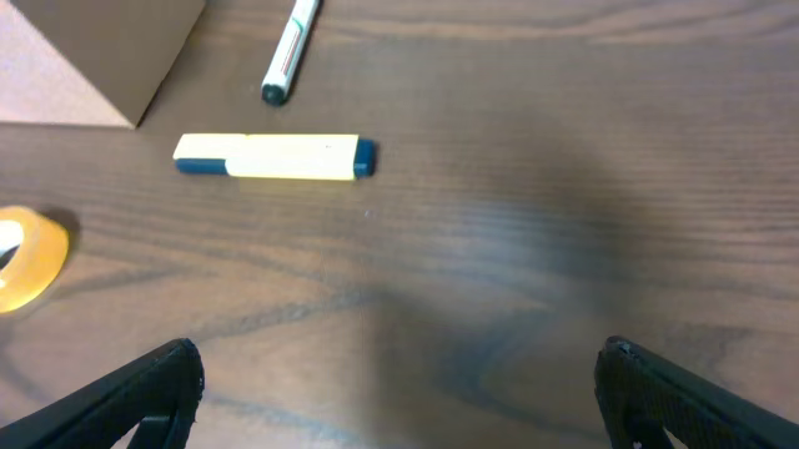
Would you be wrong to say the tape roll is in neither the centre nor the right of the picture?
no

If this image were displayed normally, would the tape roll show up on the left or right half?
left

